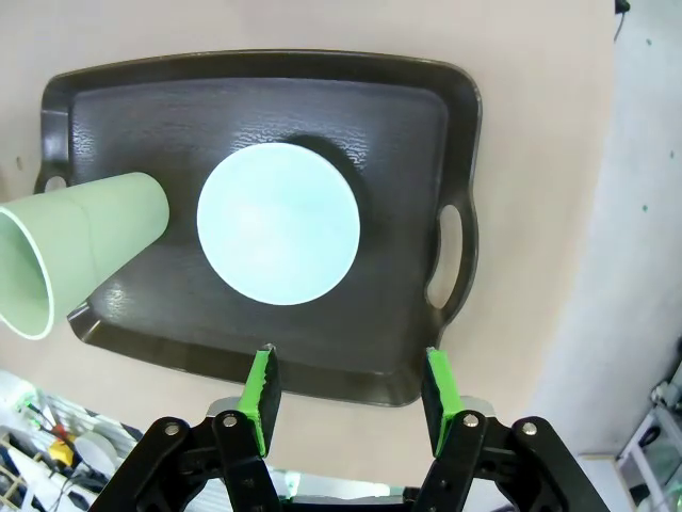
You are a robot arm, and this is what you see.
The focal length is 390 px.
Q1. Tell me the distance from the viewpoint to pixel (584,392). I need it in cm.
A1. 139.5

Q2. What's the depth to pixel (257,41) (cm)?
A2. 26.0

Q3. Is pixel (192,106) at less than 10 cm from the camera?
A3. nope

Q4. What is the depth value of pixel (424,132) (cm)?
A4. 27.2

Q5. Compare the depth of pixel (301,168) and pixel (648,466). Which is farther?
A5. pixel (648,466)

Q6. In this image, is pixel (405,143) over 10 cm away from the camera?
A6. yep

